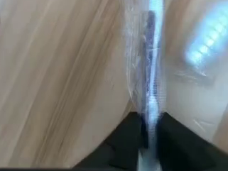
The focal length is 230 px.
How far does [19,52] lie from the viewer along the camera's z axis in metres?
0.093

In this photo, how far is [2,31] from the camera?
9.4cm

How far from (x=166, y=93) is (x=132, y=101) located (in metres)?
0.013

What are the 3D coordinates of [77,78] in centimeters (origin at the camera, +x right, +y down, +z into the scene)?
(-1.4, -0.3, 9.1)

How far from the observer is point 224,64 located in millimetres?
85

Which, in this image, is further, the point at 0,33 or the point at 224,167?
the point at 0,33

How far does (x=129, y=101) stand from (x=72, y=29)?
3.6 cm

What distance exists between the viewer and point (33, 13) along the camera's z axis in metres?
0.092

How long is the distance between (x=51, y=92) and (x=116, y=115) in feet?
0.090

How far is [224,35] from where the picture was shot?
0.277 ft

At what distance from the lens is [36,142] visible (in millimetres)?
94

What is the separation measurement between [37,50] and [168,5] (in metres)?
0.054

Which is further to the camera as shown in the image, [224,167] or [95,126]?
[95,126]

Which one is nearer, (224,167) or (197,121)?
(224,167)

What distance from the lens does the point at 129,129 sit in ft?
0.269

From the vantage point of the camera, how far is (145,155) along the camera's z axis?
0.281 ft

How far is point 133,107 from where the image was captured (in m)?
0.088

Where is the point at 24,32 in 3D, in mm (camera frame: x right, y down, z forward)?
(-35, -21, 93)

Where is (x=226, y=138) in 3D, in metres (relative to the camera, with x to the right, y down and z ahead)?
(0.043, 0.020, 0.086)

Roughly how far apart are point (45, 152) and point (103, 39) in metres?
0.051

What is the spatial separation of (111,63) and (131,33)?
14 mm
